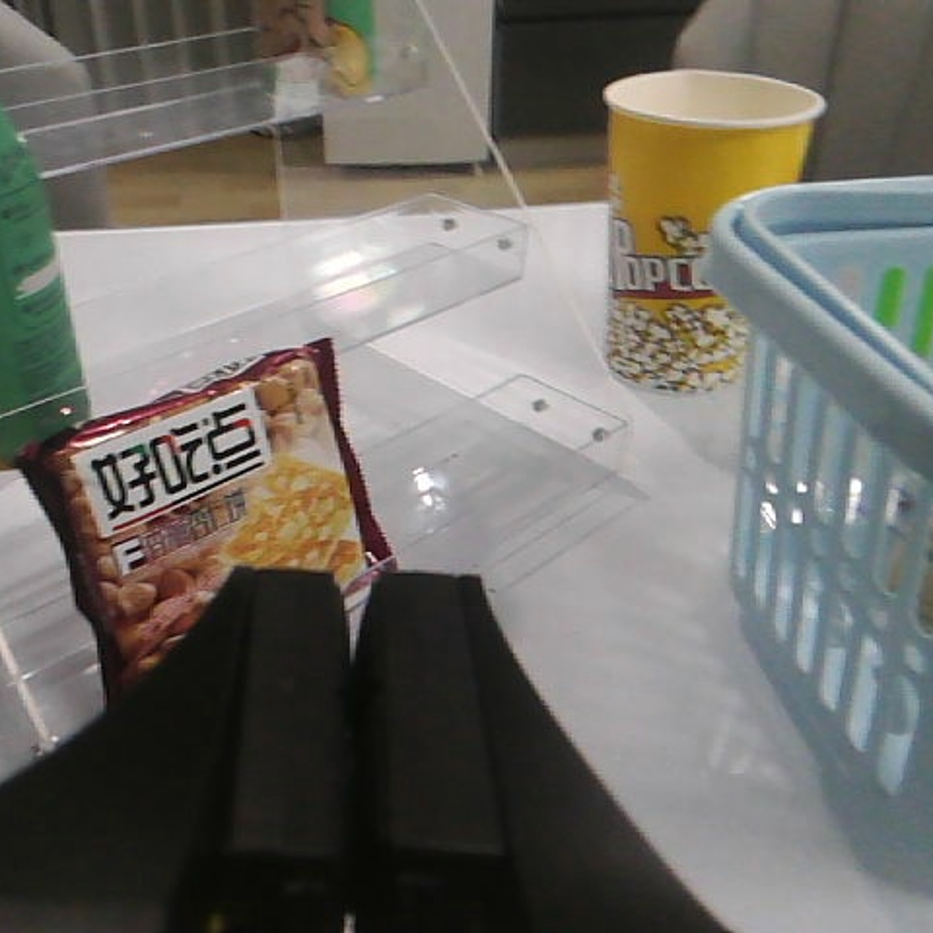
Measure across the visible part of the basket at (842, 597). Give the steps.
Real size ≈ 24.6 cm
Edges: (841, 183), (841, 823)
Size in pixels = 823 - 183 = 640 px
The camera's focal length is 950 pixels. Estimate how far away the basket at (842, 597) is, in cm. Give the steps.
Depth = focal length · real size / size in pixels = 950 · 24.6 / 640 = 36.5 cm
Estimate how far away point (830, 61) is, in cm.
143.9
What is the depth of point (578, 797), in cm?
7.7
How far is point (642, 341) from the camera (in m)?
0.61
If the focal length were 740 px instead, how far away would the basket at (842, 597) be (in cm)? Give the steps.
Depth = focal length · real size / size in pixels = 740 · 24.6 / 640 = 28.4 cm
